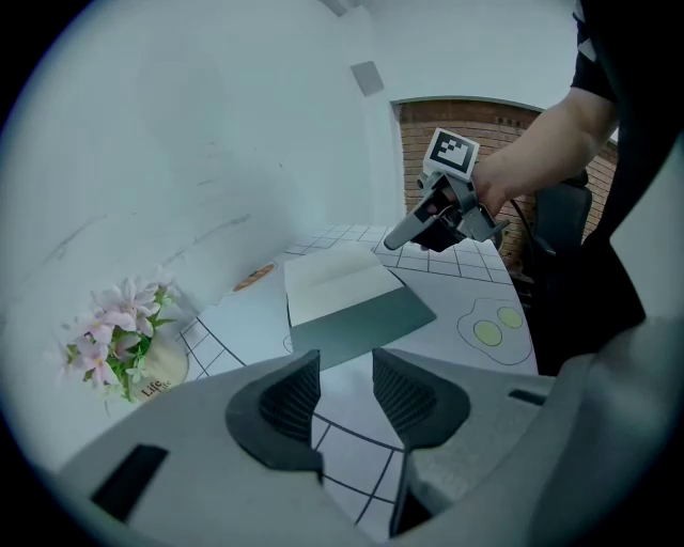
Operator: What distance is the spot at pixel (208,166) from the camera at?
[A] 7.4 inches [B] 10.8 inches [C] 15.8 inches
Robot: B
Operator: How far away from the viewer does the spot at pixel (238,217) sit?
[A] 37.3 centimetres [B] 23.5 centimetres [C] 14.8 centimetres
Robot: A
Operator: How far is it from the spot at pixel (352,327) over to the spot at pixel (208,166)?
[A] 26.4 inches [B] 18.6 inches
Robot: B
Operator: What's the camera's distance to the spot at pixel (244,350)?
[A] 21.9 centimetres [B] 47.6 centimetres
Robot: A
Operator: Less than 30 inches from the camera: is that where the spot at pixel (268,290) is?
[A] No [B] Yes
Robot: B
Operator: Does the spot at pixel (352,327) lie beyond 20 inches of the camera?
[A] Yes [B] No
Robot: B
